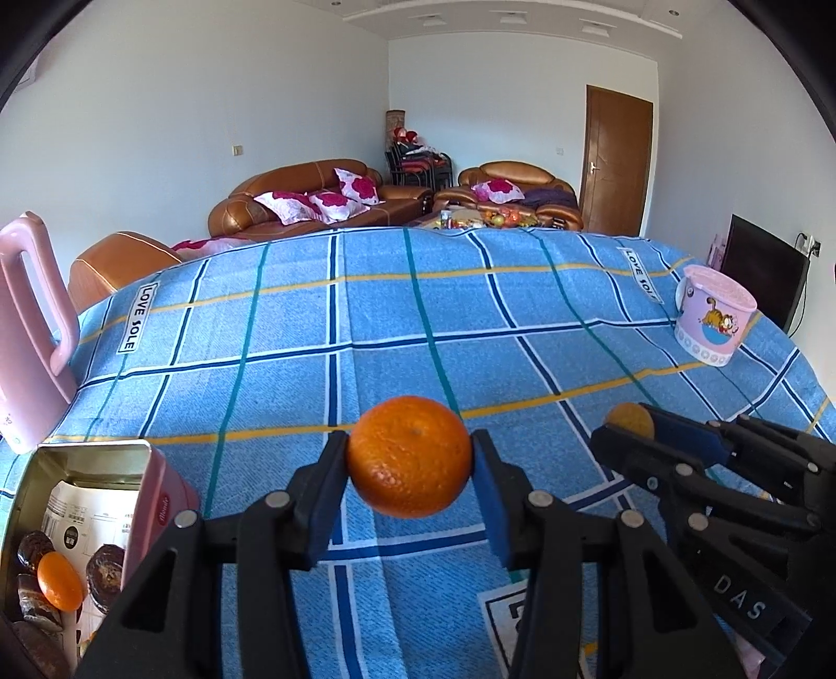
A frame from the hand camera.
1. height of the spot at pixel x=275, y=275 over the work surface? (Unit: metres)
Approx. 0.035 meters.
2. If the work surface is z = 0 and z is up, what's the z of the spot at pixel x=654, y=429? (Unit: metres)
Approx. 0.054 meters.
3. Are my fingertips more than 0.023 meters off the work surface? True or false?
True.
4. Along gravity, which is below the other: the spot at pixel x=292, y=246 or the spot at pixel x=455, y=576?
The spot at pixel x=455, y=576.
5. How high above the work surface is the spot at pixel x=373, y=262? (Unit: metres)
Approx. 0.035 meters.
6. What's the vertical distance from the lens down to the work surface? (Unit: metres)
Approx. 0.152 meters.
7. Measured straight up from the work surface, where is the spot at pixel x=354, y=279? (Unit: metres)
Approx. 0.028 meters.
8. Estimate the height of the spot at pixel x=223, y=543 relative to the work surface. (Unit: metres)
Approx. 0.077 meters.
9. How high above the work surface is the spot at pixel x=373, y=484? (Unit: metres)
Approx. 0.060 meters.
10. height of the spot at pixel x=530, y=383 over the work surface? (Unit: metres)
Approx. 0.000 meters.
